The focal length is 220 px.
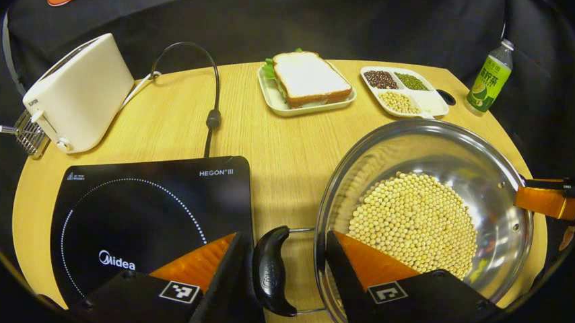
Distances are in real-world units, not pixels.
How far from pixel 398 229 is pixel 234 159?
0.650ft

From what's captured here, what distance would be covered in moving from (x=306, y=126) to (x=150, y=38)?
475 mm

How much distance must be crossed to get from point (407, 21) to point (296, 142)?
583 millimetres

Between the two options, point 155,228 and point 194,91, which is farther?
point 194,91

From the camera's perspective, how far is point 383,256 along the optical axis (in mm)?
107

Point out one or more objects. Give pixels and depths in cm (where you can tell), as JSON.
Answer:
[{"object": "green bottle", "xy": [487, 79]}, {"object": "black induction cooktop", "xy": [144, 210], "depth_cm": 16.6}, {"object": "white toaster", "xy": [77, 93]}, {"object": "plate", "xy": [275, 99], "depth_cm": 33.1}, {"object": "steel pot", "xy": [400, 156], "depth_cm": 22.9}, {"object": "wire rack", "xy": [23, 132]}]

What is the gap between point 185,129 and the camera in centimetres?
29.9

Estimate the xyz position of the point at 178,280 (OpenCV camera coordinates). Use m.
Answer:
(-0.053, 0.068, 0.081)

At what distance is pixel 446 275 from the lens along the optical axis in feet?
0.21

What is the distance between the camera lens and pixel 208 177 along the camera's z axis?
193 millimetres

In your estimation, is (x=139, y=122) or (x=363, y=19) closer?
(x=139, y=122)

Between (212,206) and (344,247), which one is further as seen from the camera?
(212,206)

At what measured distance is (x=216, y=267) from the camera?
102mm

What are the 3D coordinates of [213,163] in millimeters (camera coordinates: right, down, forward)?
(-72, 3, 203)

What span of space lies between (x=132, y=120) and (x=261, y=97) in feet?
0.80

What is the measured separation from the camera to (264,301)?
108 mm

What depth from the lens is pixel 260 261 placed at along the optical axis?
4.99 inches

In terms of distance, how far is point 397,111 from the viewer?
0.32 meters
